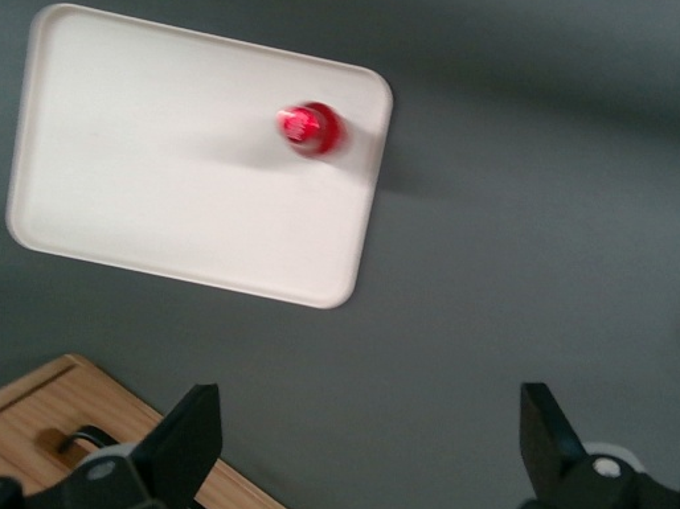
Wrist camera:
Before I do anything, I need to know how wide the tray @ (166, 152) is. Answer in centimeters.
approx. 27.0 cm
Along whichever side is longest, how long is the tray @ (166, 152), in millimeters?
approx. 394 mm
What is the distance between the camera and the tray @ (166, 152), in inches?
approx. 22.0 in
